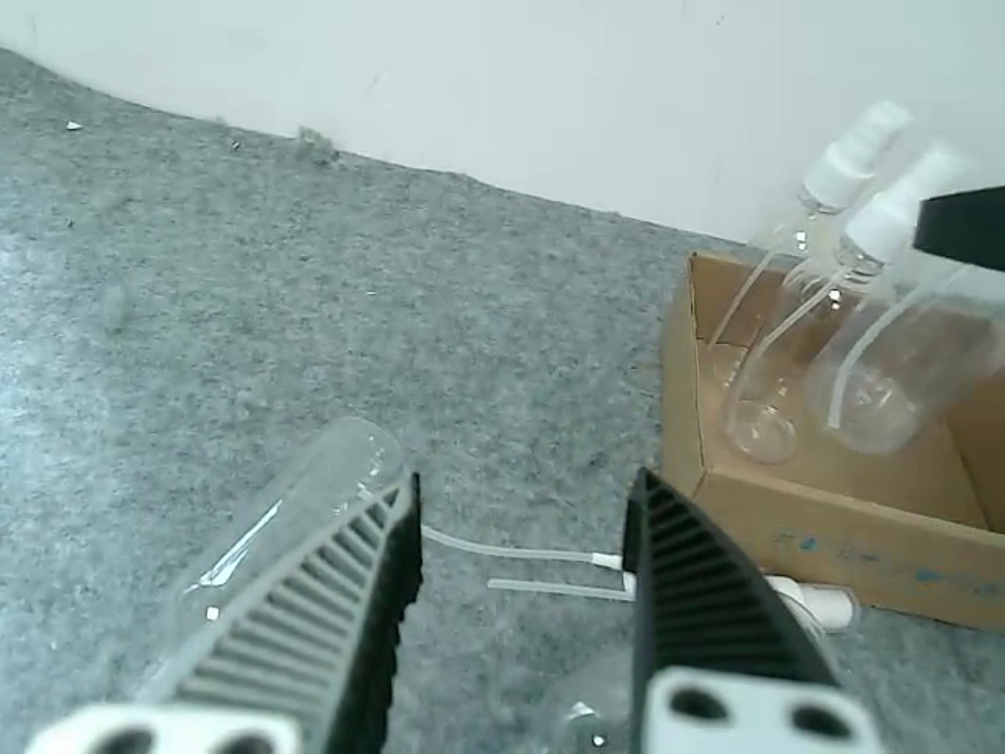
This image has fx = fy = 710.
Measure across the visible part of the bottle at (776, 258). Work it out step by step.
Real size ≈ 15.0 cm
Edge pixels: (708, 341), (900, 108)
Size in pixels = √((900 - 708)² + (341 - 108)²) = 302 px
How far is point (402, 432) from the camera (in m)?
0.324
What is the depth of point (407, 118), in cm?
48.7
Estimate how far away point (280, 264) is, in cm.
40.5
